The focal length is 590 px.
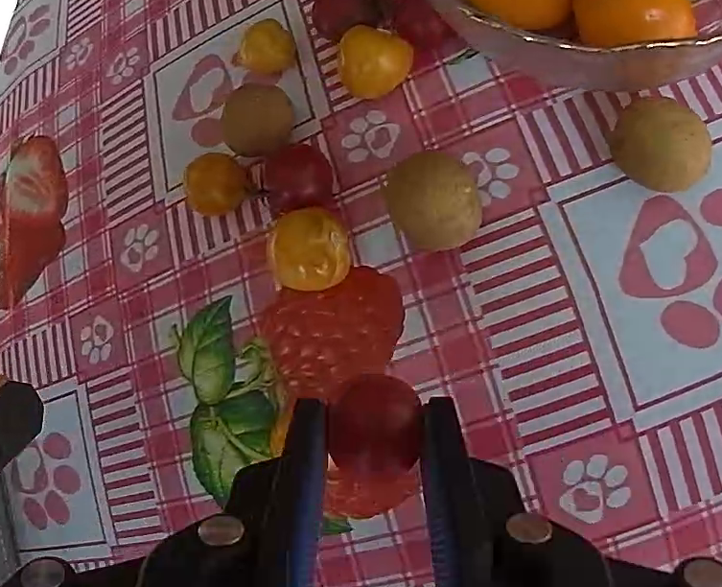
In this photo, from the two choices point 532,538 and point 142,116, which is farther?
point 142,116

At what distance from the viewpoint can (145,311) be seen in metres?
0.207

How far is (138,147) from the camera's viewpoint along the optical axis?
0.224 m

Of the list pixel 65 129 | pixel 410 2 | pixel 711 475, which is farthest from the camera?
pixel 65 129

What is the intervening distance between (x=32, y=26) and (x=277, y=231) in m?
0.245

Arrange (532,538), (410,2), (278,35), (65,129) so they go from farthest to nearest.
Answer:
(65,129) > (278,35) > (410,2) > (532,538)

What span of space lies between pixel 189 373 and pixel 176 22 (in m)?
0.153

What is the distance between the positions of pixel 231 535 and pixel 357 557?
9.8cm

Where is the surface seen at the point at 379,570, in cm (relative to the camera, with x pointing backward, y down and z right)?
(-15.9, 8.1, 0.5)

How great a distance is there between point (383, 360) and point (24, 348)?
165mm

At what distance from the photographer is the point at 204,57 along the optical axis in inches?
8.67

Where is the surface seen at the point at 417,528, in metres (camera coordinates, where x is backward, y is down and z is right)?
(-0.157, 0.067, 0.016)

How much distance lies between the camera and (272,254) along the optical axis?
0.555 feet

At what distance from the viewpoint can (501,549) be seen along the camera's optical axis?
74 mm

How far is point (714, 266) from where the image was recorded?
13.9 centimetres

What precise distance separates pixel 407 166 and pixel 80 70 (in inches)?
7.63

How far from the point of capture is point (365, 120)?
0.187 m

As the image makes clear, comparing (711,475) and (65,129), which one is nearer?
(711,475)

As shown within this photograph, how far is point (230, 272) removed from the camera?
19.6 cm

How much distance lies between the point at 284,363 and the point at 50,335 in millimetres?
116

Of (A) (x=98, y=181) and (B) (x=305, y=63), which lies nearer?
(B) (x=305, y=63)

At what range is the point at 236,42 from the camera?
216 millimetres

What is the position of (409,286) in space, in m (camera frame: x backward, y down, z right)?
(-0.171, -0.002, 0.014)
